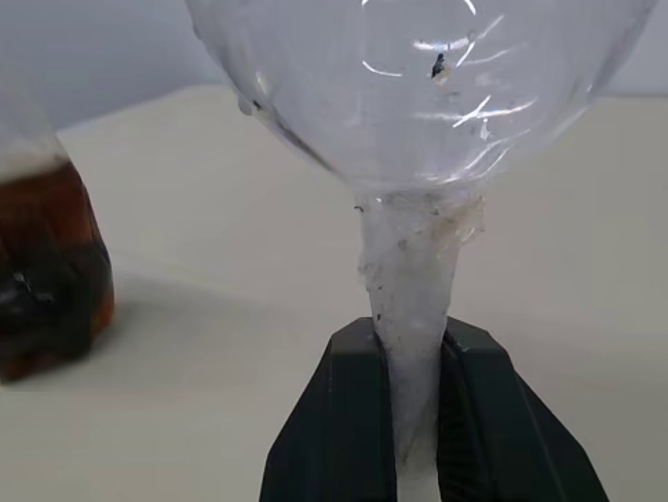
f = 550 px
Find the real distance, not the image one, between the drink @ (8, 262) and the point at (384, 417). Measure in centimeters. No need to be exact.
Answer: About 20 cm, straight-line.
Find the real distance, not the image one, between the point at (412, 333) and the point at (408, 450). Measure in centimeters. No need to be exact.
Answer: About 2 cm, straight-line.
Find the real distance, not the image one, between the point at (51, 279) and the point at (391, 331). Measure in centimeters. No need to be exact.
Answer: About 19 cm, straight-line.
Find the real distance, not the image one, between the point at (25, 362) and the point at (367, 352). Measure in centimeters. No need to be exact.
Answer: About 21 cm, straight-line.
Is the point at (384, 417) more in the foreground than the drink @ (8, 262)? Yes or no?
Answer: yes
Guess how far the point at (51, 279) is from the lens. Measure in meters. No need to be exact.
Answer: 0.22 m, roughly.
